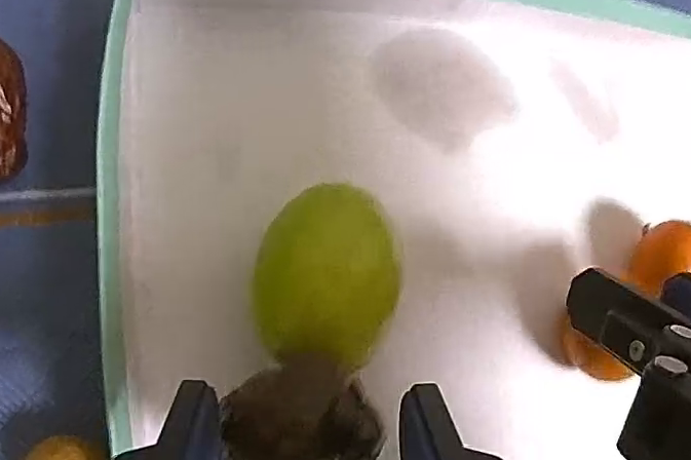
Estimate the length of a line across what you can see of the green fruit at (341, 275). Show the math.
Physical span ≈ 3.6 cm
Opposite edges: (256, 261), (400, 286)
Span in the image = √((400 - 256)² + (286 - 261)²) = 146 px
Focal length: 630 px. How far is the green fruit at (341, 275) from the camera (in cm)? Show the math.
Distance from the camera = focal length × physical span / span in the image = 630 × 3.6 / 146 = 15.5 cm
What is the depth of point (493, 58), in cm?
22.2
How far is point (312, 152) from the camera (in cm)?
19.2
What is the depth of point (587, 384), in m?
0.195
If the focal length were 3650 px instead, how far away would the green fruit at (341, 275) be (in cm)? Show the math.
Distance from the camera = focal length × physical span / span in the image = 3650 × 3.6 / 146 = 90.0 cm
